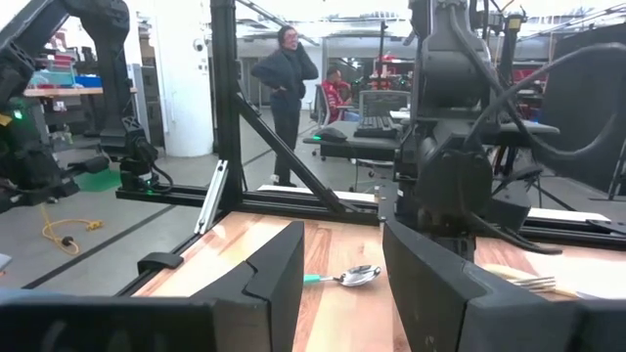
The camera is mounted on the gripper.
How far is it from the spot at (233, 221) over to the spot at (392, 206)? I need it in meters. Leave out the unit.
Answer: 0.31
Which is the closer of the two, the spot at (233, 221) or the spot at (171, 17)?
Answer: spot at (233, 221)
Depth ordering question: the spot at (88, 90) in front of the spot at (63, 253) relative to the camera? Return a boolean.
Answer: False
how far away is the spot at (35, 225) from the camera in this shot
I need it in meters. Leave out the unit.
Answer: 2.44
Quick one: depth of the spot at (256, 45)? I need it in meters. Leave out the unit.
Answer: 4.39
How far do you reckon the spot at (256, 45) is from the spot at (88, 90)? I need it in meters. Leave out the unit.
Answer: 2.17
